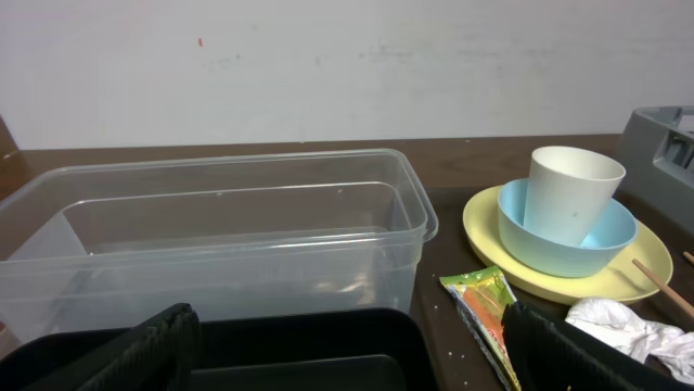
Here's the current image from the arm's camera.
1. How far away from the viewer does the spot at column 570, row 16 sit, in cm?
Approximately 51.9 centimetres
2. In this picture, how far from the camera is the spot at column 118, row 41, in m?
Approximately 0.515 metres
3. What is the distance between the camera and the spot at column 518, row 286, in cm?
Approximately 31.3 centimetres
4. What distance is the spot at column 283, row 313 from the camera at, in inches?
Approximately 9.9 inches
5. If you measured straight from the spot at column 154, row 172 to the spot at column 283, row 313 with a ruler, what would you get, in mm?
Approximately 178 millimetres
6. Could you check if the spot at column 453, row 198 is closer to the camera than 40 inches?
Yes
